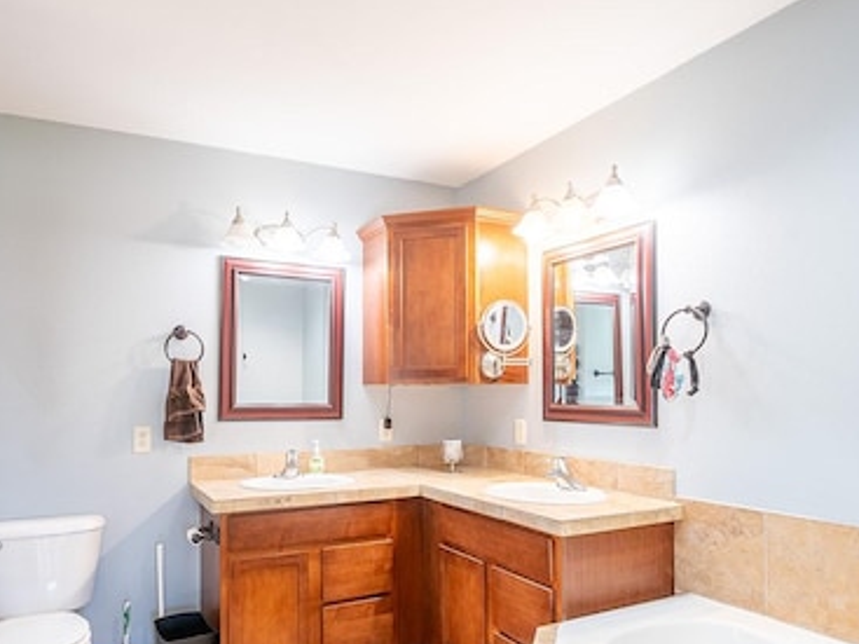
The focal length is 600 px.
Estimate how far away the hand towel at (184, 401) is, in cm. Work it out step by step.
Edge pixels: (188, 360), (183, 443)
Physical span ≈ 37.5 cm
Span in the image = sqrt((188 - 183)^2 + (443 - 360)^2) = 83 px
Depth = focal length * physical span / span in the image = 600 * 37.5 / 83 = 271.1 cm
